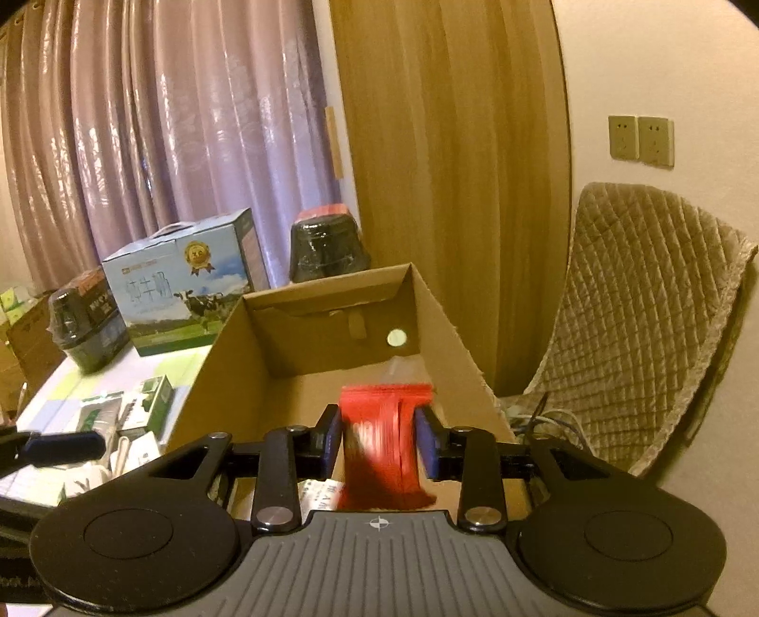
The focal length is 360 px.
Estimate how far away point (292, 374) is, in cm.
46.2
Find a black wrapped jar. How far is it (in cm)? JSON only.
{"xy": [328, 247], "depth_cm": 48.0}
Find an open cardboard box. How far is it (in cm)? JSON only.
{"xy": [313, 304], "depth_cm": 41.6}
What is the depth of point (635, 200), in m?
0.465
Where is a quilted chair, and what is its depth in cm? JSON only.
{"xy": [636, 323], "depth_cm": 50.1}
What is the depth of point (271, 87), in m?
1.118
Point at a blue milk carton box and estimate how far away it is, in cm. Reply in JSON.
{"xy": [180, 280], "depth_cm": 51.2}
